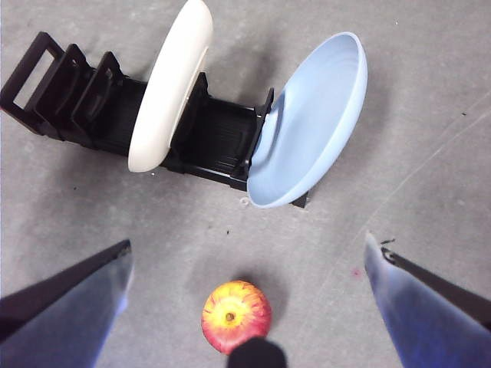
If the gripper moves 2.7 inches in the direction it points, is it still short of the apple at 236,317, or not? Return a boolean. -> True
Am I to the right of the apple at 236,317, meaning I should slide left? Return a boolean. -> True
